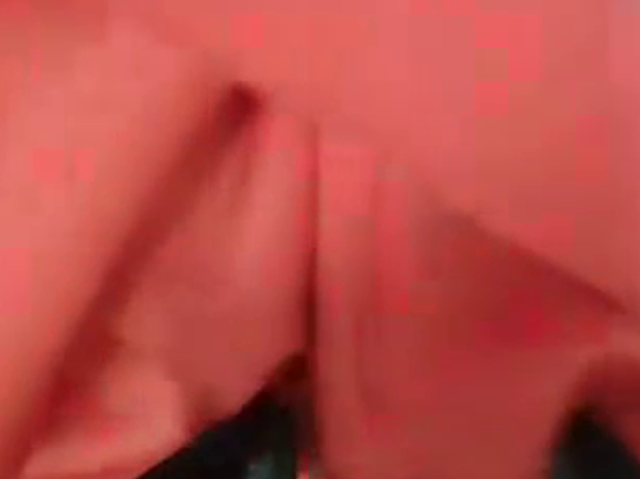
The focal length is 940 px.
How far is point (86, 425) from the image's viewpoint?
0.414ft

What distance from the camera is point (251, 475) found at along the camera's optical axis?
11.3cm

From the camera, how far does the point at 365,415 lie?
120mm

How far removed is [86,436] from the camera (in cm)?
12.7

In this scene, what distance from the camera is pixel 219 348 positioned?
0.12 m

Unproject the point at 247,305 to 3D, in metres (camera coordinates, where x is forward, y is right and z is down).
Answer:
(0.117, -0.009, 0.008)

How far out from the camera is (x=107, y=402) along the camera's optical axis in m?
0.12

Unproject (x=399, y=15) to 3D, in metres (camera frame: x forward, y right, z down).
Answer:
(0.096, 0.008, -0.023)

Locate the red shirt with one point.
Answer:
(197, 94)

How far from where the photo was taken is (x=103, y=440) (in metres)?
0.13

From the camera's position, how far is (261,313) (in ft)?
0.39
